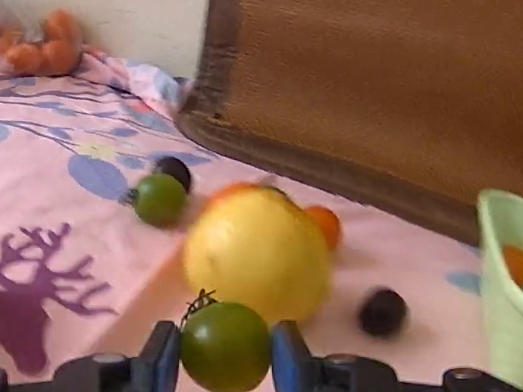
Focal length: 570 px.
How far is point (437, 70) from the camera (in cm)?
44.2
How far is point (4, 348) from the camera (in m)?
0.201
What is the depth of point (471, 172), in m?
0.450
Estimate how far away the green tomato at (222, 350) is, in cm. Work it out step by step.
True size ≈ 2.4 cm
Edges: (209, 391), (239, 303)
Size in pixels = √((239 − 209)² + (391 − 303)²) = 93 px
Distance from the camera = focal length × true size ÷ size in pixels = 570 × 2.4 ÷ 93 = 14.7 cm
